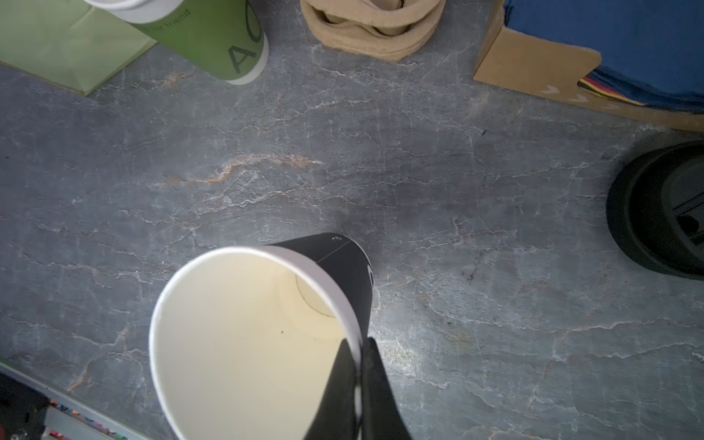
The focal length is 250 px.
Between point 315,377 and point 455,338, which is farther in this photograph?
point 455,338

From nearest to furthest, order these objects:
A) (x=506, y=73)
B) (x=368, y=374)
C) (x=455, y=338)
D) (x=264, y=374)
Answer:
1. (x=368, y=374)
2. (x=264, y=374)
3. (x=506, y=73)
4. (x=455, y=338)

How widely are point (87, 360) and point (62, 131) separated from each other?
243 millimetres

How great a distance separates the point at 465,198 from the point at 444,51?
12.0 centimetres

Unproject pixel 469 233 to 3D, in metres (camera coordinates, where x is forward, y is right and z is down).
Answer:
(0.209, 0.096, 0.017)

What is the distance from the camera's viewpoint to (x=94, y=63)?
0.821 feet

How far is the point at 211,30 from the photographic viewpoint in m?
0.174

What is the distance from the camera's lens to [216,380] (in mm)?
113

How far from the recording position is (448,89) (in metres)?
0.214

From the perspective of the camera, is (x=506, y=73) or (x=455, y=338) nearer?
(x=506, y=73)

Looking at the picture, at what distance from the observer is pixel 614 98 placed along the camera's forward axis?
0.169 meters

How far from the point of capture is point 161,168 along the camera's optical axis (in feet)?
0.853

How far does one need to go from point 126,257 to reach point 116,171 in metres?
0.089

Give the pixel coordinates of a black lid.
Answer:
[659,213]

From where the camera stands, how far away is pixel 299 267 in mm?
84

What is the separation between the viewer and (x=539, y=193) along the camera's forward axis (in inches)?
7.91

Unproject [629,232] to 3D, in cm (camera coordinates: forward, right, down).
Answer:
(17.7, 19.7, 1.4)

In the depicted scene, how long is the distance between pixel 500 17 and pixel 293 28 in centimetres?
18.0
